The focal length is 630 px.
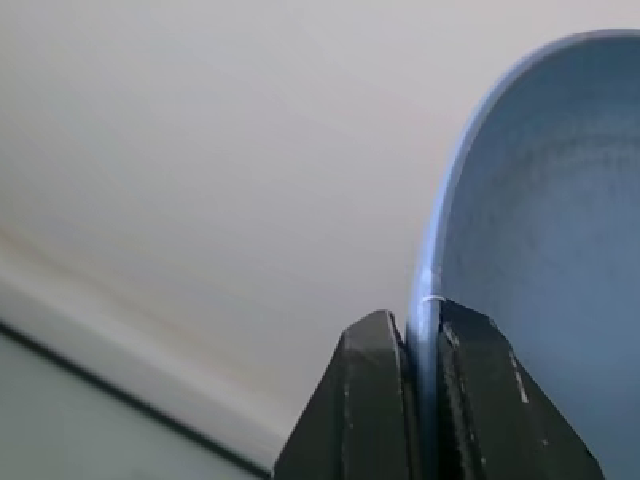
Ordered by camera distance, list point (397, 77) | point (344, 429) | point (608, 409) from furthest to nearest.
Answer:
1. point (397, 77)
2. point (608, 409)
3. point (344, 429)

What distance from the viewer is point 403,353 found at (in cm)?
8.0

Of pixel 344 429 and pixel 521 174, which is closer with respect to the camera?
pixel 344 429

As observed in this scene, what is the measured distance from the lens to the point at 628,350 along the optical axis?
5.34 inches

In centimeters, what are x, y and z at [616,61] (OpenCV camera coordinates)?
(7.1, -4.2, 15.0)

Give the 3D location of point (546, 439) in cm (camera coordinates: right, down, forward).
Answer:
(2.4, 2.1, 6.4)

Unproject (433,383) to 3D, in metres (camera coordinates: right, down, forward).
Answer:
(0.014, 0.018, 0.077)

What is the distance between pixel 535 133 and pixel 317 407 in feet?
0.310

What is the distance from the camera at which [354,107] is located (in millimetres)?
908

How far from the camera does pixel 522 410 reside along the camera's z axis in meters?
0.067

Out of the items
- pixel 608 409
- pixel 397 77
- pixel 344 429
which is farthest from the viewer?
pixel 397 77

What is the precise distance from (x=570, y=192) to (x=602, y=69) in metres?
0.031

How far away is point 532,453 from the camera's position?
0.063 metres

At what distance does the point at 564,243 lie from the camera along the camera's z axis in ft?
0.457

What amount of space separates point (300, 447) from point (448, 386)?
0.019 m

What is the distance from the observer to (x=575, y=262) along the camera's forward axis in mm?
139

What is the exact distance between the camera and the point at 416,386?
0.255 ft

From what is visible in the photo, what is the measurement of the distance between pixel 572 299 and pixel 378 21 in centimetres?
75.2

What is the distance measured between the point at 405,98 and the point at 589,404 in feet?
2.546

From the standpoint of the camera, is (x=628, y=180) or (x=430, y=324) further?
(x=628, y=180)

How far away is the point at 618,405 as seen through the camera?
0.420 ft

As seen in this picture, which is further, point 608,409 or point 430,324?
point 608,409
